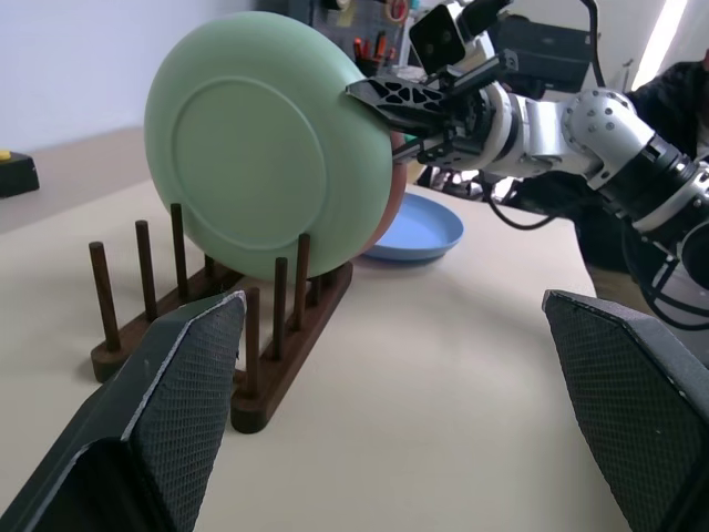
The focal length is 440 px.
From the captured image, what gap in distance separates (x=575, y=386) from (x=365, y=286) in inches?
13.29

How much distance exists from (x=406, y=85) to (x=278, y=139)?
8.7 centimetres

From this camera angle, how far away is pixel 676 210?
0.325 metres

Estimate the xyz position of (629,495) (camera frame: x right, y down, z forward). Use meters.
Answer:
(0.045, 0.037, 0.071)

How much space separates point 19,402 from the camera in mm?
253

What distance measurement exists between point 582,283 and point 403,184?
28.7 centimetres

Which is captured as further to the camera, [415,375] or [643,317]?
[415,375]

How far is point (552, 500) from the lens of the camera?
24.2 cm

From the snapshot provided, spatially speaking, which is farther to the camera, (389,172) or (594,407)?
(389,172)

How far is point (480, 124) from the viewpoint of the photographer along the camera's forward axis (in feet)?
1.027

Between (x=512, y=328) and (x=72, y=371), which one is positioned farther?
(x=512, y=328)

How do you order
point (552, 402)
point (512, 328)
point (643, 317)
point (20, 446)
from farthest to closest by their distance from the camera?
point (512, 328)
point (552, 402)
point (20, 446)
point (643, 317)

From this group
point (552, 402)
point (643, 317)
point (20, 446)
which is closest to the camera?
point (643, 317)

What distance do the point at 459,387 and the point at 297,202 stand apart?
17.3 cm

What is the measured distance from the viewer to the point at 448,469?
251mm

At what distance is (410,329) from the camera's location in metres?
0.371

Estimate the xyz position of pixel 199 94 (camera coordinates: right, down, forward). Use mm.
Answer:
(-96, -109, 272)

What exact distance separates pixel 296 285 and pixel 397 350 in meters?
0.096

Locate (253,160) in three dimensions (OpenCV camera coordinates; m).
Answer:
(-0.065, -0.071, 0.282)

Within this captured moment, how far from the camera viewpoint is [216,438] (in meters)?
0.083

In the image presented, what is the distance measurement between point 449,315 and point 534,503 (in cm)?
18.3

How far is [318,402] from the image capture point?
282 mm

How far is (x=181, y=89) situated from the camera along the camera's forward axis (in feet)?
0.897
